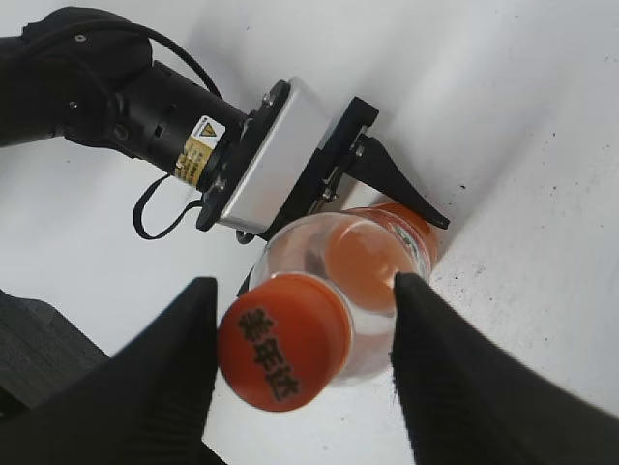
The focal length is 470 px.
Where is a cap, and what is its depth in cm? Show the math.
Location: (282, 341)
Opposite edges: (234, 390), (334, 290)
Size in the image = sqrt((334 - 234)^2 + (390 - 290)^2) = 141 px
True size ≈ 3.3 cm
Depth = focal length * true size / size in the image = 470 * 3.3 / 141 = 11.0 cm
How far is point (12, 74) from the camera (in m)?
0.232
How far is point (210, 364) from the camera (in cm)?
10.8
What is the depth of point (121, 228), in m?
0.412
